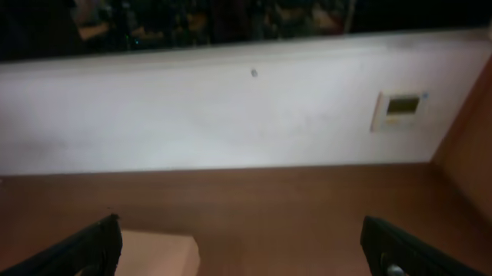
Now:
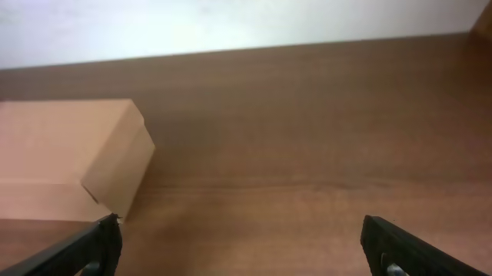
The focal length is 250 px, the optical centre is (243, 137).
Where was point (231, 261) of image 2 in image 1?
out of view
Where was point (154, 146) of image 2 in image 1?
[200, 259]
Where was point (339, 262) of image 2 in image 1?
out of view
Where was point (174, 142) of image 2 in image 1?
[211, 254]
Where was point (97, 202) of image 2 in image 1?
out of view
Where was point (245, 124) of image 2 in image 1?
[260, 242]
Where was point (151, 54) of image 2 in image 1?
[189, 166]
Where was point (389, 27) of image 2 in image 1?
[366, 155]
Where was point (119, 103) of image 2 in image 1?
[184, 239]
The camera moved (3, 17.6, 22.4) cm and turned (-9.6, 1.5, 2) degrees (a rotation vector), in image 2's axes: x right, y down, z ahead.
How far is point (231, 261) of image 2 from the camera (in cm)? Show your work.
Match in image 1: out of view, so can't triangulate
Depth by eye ≈ 27.8 cm
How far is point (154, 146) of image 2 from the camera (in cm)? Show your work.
Match in image 1: (200, 259)
Lens distortion: small
Without the rotation = (200, 259) rotated by (9.6, -1.5, -2) degrees = (200, 212)
Parallax in y = 212 - 146 = 66 px
Pixels from centre = 212 - 137 = 75 px
Depth = (focal length * move down - pixels from centre * move ahead) / parallax = (250 * 17.6 - 75 * 22.4) / 66 = (4400 - 1680) / 66 = 2720 / 66 = 41.2 cm
